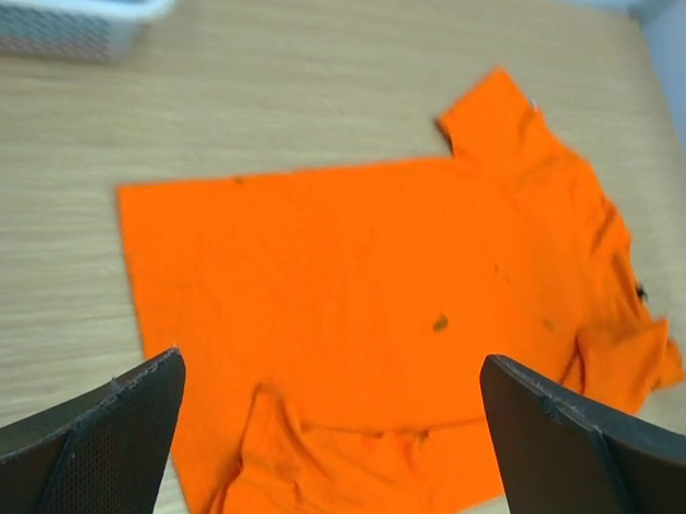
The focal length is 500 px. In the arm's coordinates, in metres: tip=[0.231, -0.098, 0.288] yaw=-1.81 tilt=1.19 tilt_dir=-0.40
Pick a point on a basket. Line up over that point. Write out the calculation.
Basket: pixel (71, 24)
Going straight down, the gripper lands at: (207, 413)
Offset right in the image: about -0.130 m
Offset up in the image: about 0.275 m
Image right, in the arm's axes = (cos(yaw), sin(yaw)) = (cos(-1.81), sin(-1.81)) = (-0.237, -0.972)
Image up, in the arm's axes = (-sin(yaw), cos(yaw)) = (0.972, -0.237)
Move = offset right * image right + offset up * image up = -0.130 * (-0.237, -0.972) + 0.275 * (0.972, -0.237) = (0.298, 0.061) m
Goal = tip + move = (0.231, -0.098) + (0.298, 0.061) = (0.529, -0.037) m
Distance to move = sqrt(0.298^2 + 0.061^2) = 0.304 m
Lined up before moving (within 0.02 m)? 0.304 >= 0.02, so no
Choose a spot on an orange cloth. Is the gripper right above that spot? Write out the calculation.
Orange cloth: pixel (337, 302)
Going straight down, the gripper lands at: (207, 413)
Offset right in the image: about 0.112 m
Offset up in the image: about 0.106 m
Image right, in the arm's axes = (cos(yaw), sin(yaw)) = (cos(-1.81), sin(-1.81)) = (-0.237, -0.972)
Image up, in the arm's axes = (-sin(yaw), cos(yaw)) = (0.972, -0.237)
Move = offset right * image right + offset up * image up = 0.112 * (-0.237, -0.972) + 0.106 * (0.972, -0.237) = (0.076, -0.134) m
Goal = tip + move = (0.231, -0.098) + (0.076, -0.134) = (0.307, -0.232) m
Distance to move = sqrt(0.076^2 + (-0.134)^2) = 0.154 m
Lined up (within 0.02 m)? 0.154 >= 0.02, so no
